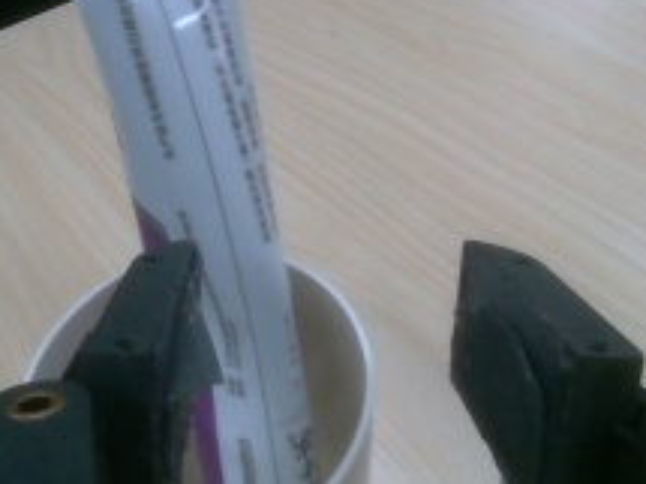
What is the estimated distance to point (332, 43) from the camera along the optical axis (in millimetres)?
403

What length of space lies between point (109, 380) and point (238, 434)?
0.081m

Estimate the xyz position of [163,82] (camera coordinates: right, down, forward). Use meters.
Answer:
(-0.029, -0.028, 0.115)

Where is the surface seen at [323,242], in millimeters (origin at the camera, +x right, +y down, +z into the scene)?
(-1, 0, 292)

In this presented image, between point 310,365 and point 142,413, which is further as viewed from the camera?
point 310,365

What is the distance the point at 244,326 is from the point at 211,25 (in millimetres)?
60

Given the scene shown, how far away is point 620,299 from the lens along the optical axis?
0.860 feet

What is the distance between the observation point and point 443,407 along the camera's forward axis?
9.23 inches

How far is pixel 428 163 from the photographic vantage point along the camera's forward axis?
32.2 cm

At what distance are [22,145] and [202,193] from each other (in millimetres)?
278

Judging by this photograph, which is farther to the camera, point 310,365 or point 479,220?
point 479,220

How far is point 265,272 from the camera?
0.440 ft

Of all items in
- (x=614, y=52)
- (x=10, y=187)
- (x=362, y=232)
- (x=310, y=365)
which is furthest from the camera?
(x=614, y=52)

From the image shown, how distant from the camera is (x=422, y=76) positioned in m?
0.373

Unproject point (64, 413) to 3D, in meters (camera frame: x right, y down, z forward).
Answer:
(-0.026, 0.017, 0.063)

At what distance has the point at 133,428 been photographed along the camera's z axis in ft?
0.232

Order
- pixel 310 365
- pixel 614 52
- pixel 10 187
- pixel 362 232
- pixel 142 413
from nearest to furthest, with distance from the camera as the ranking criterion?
1. pixel 142 413
2. pixel 310 365
3. pixel 362 232
4. pixel 10 187
5. pixel 614 52

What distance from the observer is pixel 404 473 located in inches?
8.61

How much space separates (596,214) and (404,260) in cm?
8.7

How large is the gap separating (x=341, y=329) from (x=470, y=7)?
0.330 metres

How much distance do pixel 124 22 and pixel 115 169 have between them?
9.38 inches

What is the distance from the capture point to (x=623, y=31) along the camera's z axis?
38.9 centimetres
